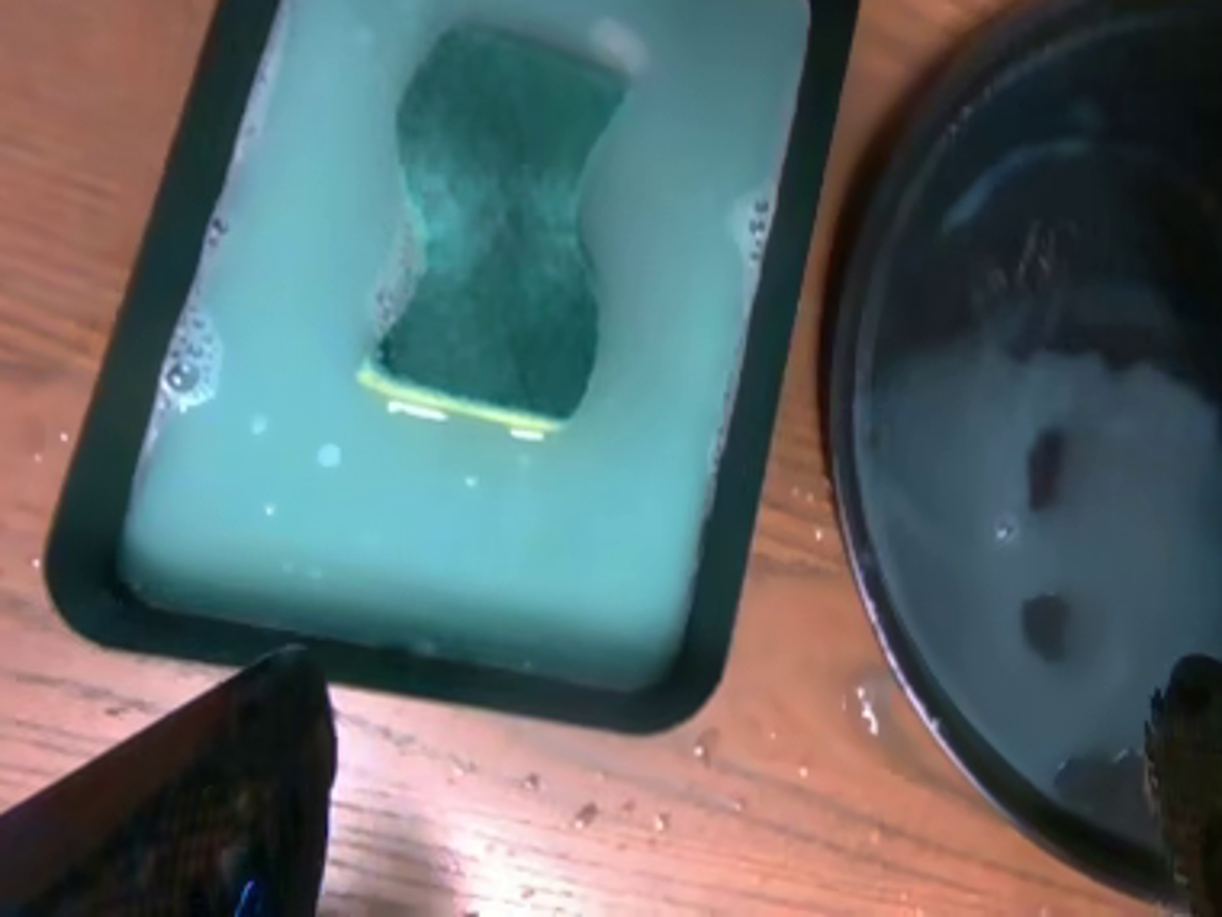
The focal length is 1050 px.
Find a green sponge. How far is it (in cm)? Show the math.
Pixel: (503, 230)
Edge pixels: (477, 402), (518, 41)
Size in the image = sqrt((518 - 477)^2 + (402 - 41)^2) = 363 px
Physical size: about 11.3 cm
Depth = focal length * physical size / size in the image = 1050 * 11.3 / 363 = 32.7 cm
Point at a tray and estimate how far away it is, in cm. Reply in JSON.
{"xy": [1127, 403], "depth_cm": 39.4}
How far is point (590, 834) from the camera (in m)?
0.332
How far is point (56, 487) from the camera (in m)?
0.305
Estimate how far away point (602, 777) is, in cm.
33.5
